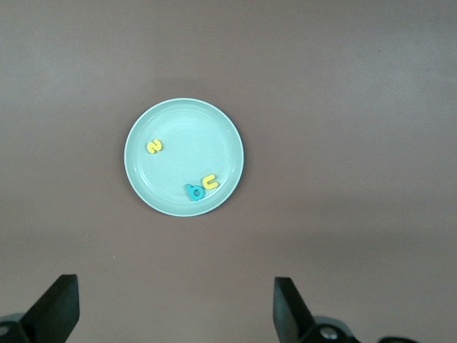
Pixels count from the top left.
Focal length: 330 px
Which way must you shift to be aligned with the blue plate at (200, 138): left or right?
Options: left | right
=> right
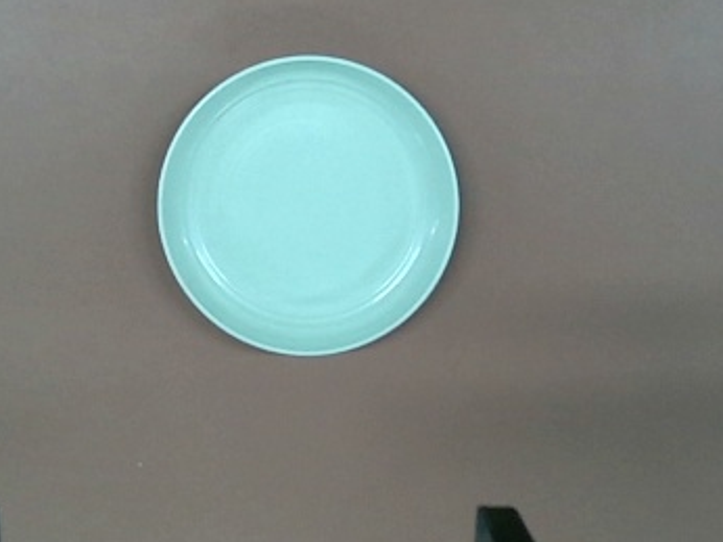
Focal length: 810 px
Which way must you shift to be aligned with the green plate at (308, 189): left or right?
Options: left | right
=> right
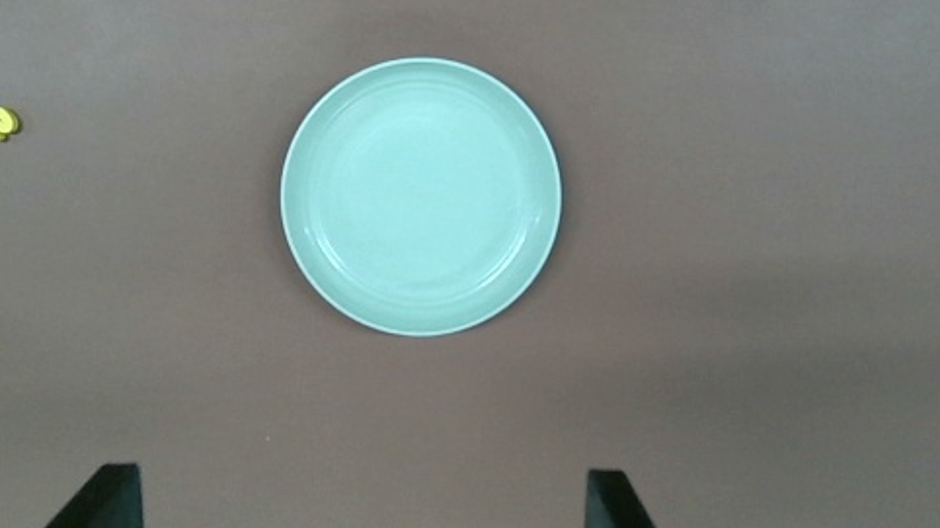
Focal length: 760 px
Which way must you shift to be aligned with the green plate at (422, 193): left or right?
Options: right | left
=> right
